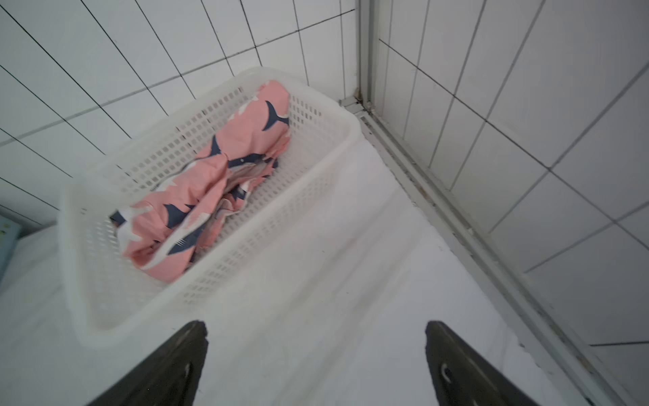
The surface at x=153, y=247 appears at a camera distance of 323 millimeters.
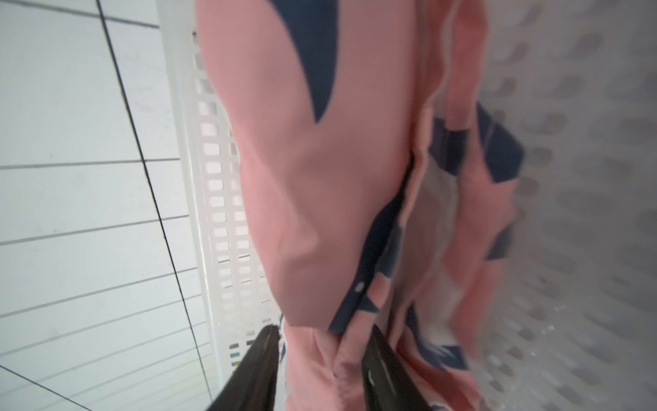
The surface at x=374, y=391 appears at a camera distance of 76 millimeters.
